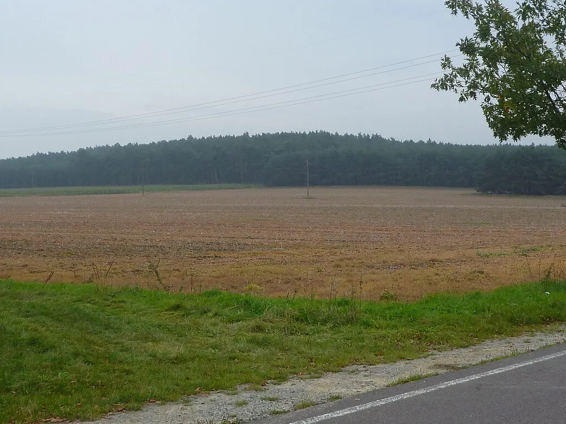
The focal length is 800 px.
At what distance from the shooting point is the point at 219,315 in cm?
1243

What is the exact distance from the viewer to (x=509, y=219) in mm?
63169

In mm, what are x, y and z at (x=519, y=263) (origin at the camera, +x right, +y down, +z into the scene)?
(7775, 1678, 26142)

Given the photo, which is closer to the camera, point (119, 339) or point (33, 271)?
point (119, 339)

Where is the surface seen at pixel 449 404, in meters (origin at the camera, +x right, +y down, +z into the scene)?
(1.48, 1.71, 7.09)

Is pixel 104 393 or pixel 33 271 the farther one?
pixel 33 271

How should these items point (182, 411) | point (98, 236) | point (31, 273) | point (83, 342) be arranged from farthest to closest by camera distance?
point (98, 236), point (31, 273), point (83, 342), point (182, 411)

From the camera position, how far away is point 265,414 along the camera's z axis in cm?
694

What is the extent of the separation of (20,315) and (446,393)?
6007 millimetres

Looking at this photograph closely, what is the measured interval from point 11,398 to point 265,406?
2.29 meters

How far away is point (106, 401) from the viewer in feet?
24.2

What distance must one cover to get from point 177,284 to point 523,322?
9682mm

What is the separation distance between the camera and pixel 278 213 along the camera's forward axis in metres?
71.7

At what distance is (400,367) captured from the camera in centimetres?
906

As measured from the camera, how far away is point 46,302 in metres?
12.7

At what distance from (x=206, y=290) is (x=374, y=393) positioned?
32.0 ft

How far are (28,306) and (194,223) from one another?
44278 mm

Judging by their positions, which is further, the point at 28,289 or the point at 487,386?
the point at 28,289

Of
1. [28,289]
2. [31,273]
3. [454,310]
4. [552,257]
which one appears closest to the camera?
[454,310]

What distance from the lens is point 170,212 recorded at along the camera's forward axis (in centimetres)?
7576

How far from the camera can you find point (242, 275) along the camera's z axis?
22.3 metres

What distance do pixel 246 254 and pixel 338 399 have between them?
23.0 m

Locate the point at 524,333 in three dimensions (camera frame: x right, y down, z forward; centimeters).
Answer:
(346, 175, 1142)
